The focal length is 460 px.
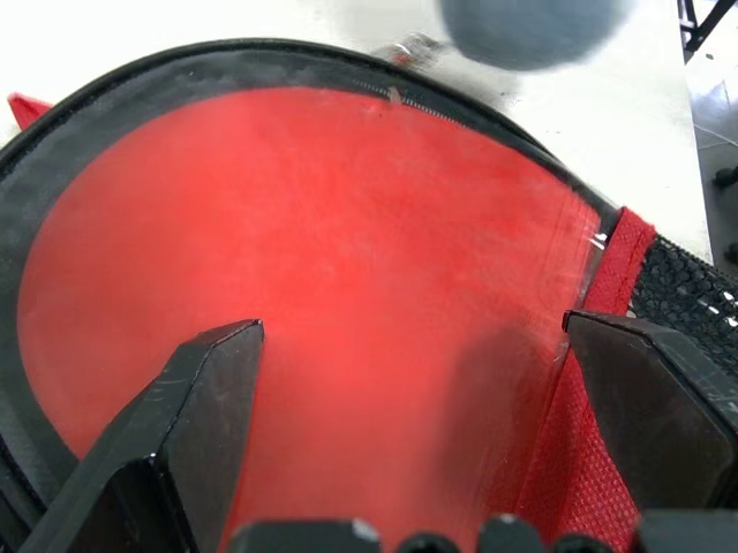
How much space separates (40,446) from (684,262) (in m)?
0.17

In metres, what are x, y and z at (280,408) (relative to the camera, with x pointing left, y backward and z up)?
(0.019, -0.098, -0.028)

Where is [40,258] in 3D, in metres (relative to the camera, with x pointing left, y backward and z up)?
(0.075, -0.102, 0.005)

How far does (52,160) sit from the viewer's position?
0.11 metres

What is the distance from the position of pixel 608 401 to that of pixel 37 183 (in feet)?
0.45

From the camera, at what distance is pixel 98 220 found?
11.0cm

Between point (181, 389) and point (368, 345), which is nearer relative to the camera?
point (181, 389)

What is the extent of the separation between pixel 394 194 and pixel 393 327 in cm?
4.3

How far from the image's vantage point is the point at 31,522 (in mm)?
77

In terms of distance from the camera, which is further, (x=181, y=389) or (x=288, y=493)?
(x=288, y=493)

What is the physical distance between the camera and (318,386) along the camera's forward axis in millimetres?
101

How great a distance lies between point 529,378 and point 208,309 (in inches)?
3.08

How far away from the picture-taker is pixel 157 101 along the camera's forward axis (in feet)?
0.43

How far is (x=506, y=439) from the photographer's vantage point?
0.10m

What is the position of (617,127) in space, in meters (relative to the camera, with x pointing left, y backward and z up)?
(-0.109, -0.198, 0.067)

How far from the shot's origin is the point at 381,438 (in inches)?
3.85

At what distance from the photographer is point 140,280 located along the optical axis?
10.5 centimetres

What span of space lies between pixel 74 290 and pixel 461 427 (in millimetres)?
92

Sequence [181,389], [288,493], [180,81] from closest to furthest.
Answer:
[181,389], [288,493], [180,81]

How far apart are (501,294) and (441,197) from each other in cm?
3.5

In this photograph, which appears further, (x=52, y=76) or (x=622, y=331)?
(x=52, y=76)

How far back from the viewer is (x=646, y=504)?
74mm

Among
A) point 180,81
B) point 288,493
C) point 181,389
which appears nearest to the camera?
point 181,389
